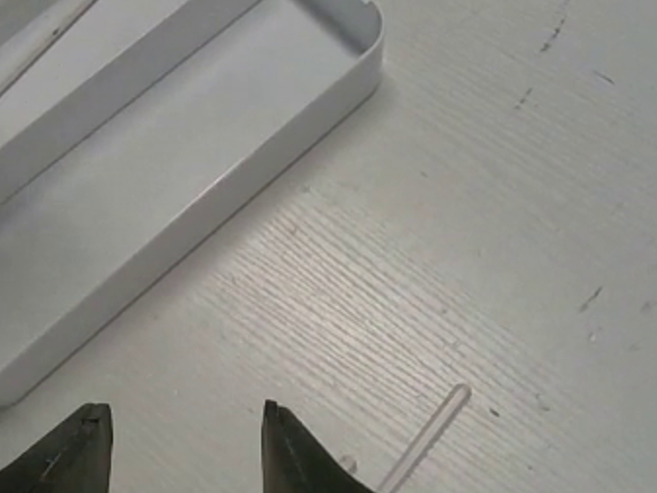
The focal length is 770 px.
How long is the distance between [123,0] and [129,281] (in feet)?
0.550

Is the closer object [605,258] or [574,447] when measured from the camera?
[574,447]

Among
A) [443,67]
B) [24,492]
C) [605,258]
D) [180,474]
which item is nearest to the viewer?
[24,492]

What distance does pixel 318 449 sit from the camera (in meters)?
0.119

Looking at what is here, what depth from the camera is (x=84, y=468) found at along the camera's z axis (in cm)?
11.6

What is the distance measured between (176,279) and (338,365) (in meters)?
0.091

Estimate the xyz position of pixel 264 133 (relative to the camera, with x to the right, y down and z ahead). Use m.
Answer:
(-0.034, -0.057, 0.397)

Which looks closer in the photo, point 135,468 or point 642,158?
point 135,468

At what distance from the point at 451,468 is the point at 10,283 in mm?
234

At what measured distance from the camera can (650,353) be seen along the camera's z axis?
358 millimetres

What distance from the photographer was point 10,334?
366 millimetres

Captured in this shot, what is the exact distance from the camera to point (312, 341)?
1.193ft

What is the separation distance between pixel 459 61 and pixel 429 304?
0.127 metres

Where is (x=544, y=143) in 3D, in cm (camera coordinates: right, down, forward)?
(10.2, -4.8, 39.2)

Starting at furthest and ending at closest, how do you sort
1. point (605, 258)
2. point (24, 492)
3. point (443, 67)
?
1. point (443, 67)
2. point (605, 258)
3. point (24, 492)

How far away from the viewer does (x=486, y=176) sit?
0.387 metres

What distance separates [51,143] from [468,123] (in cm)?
20.9

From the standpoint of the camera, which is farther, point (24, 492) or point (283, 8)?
point (283, 8)

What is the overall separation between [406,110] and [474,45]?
0.048 m

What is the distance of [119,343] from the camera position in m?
0.366

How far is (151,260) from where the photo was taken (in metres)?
0.351

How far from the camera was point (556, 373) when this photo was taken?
0.356 meters

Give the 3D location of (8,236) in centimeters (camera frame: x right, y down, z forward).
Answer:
(-16.7, -0.6, 38.4)
